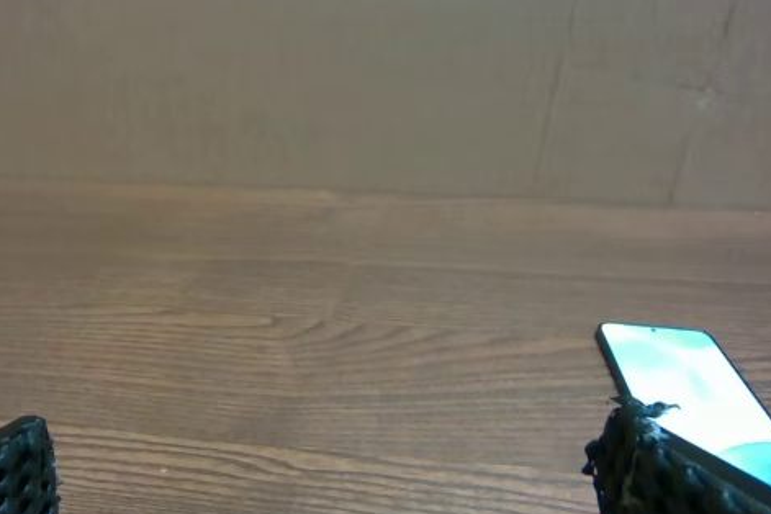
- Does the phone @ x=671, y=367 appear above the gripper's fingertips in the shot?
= yes
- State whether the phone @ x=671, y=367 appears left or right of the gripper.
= right
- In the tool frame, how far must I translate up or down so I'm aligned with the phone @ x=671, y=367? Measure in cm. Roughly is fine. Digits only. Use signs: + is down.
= 14
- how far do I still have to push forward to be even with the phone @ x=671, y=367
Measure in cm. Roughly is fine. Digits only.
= 21
